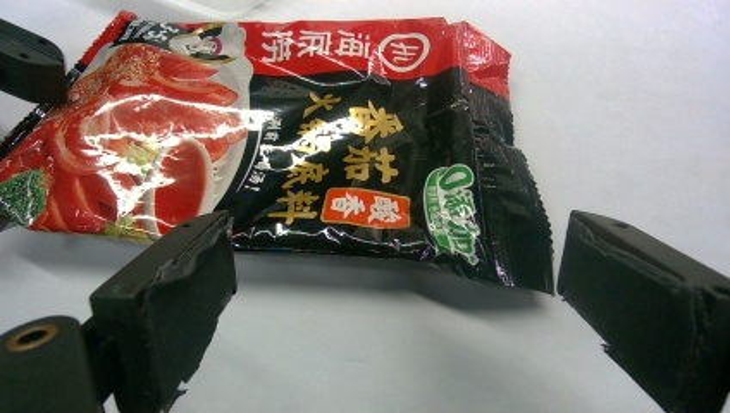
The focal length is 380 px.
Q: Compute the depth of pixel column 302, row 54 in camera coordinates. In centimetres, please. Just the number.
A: 18.8
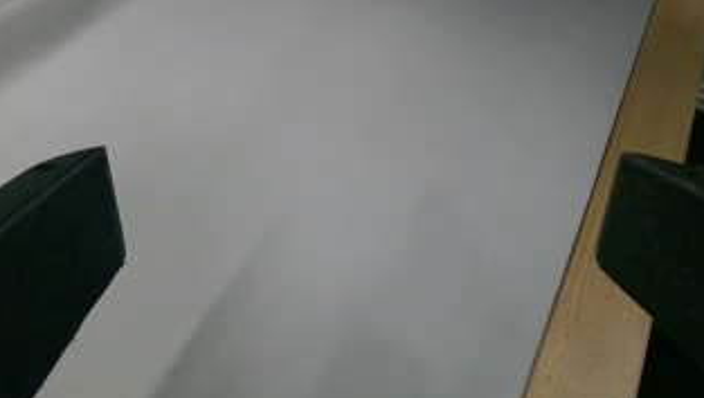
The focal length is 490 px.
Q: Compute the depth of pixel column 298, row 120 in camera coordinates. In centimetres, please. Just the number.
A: 17.3
